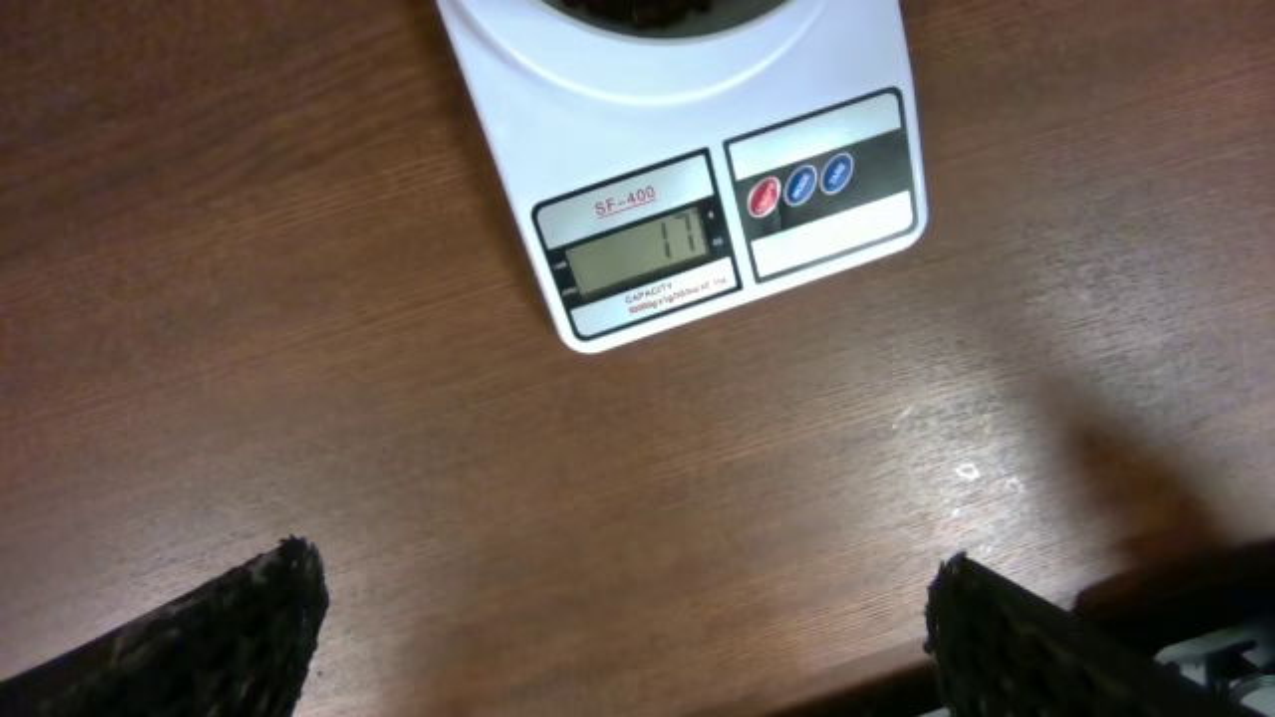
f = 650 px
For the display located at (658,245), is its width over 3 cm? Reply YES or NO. NO.
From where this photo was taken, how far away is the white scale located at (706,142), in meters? 0.232 m.
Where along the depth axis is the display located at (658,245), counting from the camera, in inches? 9.6 in.
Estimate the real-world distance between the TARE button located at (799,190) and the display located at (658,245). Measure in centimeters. 5.7 cm.
